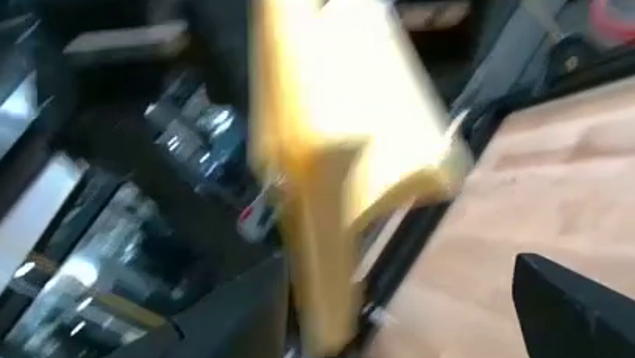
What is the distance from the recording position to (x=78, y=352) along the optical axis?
10.370 feet

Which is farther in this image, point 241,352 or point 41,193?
point 41,193

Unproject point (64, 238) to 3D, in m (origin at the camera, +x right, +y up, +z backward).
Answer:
(-1.505, -0.356, -3.149)

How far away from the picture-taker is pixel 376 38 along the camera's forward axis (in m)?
0.12

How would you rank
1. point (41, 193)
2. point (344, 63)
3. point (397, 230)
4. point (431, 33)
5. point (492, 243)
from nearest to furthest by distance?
1. point (344, 63)
2. point (431, 33)
3. point (492, 243)
4. point (397, 230)
5. point (41, 193)

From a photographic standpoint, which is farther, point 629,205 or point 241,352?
point 629,205

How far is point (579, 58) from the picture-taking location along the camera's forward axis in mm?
533

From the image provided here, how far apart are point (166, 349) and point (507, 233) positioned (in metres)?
0.45

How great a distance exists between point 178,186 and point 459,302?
12.22 inches

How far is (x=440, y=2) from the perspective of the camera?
0.26 m

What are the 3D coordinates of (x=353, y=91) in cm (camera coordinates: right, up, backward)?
(0.8, 1.8, -10.5)

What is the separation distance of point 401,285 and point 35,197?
3.04 meters

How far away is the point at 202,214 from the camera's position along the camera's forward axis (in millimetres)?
555

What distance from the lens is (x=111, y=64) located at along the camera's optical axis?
0.24 m

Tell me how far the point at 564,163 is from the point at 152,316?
3.21 meters

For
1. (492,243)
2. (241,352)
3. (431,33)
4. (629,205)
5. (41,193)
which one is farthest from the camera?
(41,193)

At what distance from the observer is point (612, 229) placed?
34.8cm

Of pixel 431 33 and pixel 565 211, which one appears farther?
pixel 565 211

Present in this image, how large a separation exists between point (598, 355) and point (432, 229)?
57.1cm

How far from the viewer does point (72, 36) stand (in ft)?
0.74

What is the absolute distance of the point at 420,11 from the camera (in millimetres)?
258

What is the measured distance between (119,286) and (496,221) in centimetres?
313.0

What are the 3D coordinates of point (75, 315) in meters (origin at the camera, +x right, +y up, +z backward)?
(-1.452, -0.821, -3.160)
